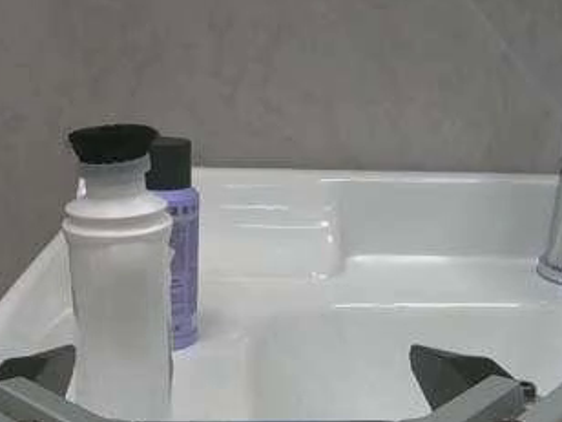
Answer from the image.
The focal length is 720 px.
The camera depth at the facial cleanser at pixel (115,295) is 25.1 centimeters.
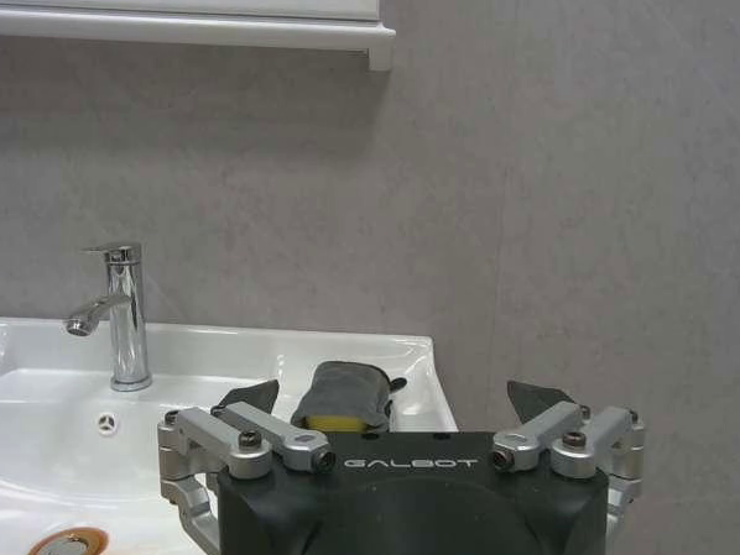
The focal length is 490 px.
The camera depth at the towel at pixel (342,397) is 52.2 centimeters.
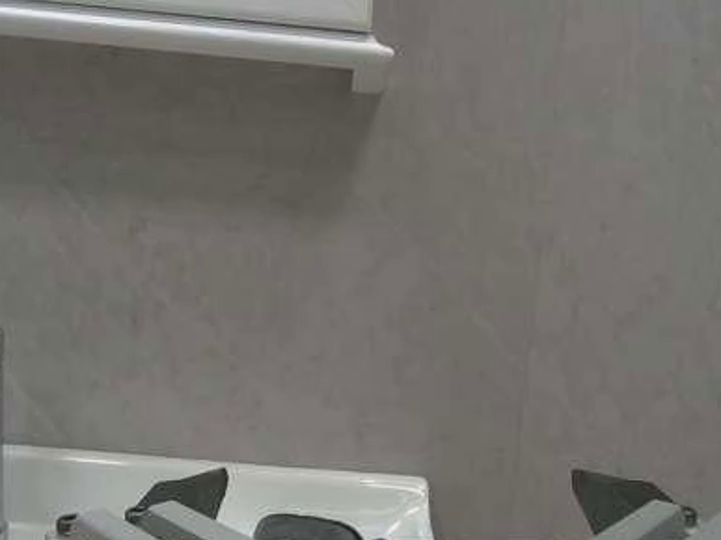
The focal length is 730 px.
The camera depth at the towel at pixel (310,527) is 59.8 centimeters.
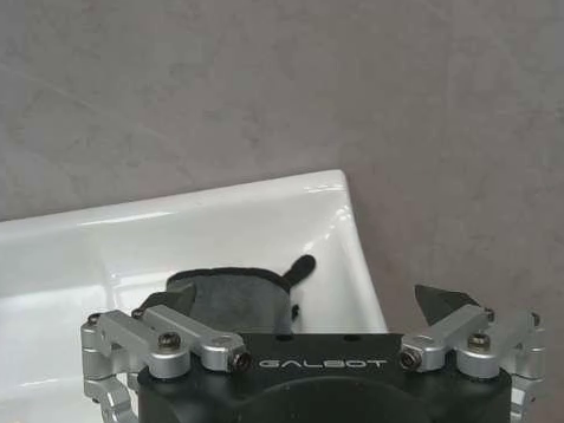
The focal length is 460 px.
The camera depth at point (295,70) is 32.4 centimeters.
